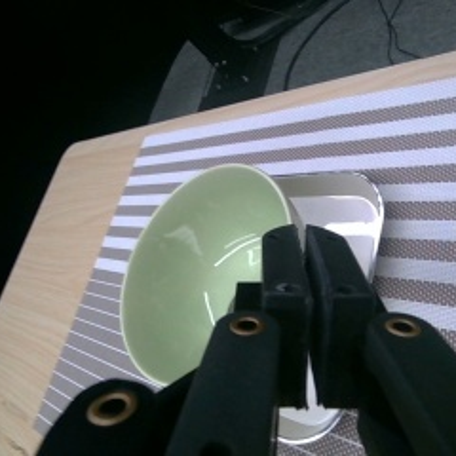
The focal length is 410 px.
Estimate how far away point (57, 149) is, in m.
1.165
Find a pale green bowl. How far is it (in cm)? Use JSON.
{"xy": [194, 255], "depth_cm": 27.1}
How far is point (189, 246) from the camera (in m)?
0.268
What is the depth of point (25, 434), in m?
0.372
